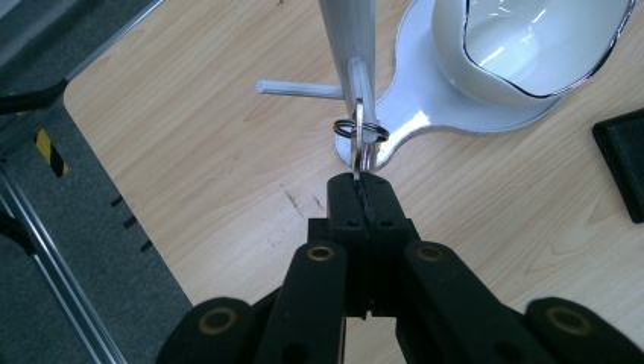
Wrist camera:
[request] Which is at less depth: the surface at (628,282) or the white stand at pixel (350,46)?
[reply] the white stand at pixel (350,46)
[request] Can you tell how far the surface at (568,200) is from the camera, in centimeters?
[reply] ~29.8 cm
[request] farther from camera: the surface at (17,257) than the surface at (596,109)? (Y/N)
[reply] Y
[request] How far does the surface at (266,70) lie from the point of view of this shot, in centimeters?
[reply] ~35.5 cm
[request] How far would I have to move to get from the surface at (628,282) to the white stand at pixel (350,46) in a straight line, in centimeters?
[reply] ~32.9 cm
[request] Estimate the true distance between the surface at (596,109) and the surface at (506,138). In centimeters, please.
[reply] ~8.3 cm
